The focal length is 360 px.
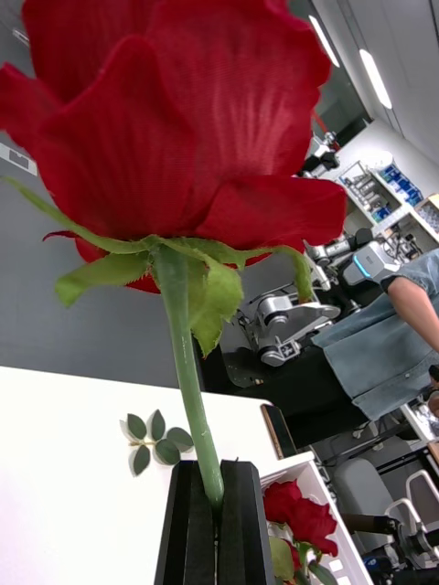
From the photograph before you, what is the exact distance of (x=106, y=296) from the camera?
6.406 feet

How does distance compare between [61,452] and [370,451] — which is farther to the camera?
[370,451]

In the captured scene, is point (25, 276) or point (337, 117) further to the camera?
point (337, 117)

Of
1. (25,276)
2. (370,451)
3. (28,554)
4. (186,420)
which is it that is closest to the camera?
(28,554)

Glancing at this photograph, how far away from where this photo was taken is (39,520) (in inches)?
15.62

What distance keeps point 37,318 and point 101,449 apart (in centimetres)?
119.2

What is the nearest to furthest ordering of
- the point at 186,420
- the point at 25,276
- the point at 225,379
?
the point at 186,420, the point at 25,276, the point at 225,379

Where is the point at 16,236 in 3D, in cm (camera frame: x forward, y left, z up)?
(171.3, 96.4, 27.2)

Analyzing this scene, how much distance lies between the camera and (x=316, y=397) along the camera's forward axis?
1.144 meters

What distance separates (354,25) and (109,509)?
6.203 meters

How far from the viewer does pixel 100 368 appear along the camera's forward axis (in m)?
1.620

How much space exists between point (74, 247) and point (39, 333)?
653 millimetres

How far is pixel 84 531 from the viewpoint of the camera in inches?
16.74

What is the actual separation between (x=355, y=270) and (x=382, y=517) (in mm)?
1276

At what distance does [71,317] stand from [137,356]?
15.21 inches

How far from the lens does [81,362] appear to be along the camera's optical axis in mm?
1568

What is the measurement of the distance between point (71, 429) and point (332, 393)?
860mm

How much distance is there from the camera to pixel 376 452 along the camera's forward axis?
122.75 inches

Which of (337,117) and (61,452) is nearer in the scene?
(61,452)

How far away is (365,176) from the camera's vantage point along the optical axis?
5.600 metres

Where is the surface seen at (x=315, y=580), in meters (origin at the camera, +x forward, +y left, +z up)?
(0.575, -0.160, -0.469)

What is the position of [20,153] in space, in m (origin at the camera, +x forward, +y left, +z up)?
(2.126, 1.178, 0.837)

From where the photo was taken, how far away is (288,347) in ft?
6.146
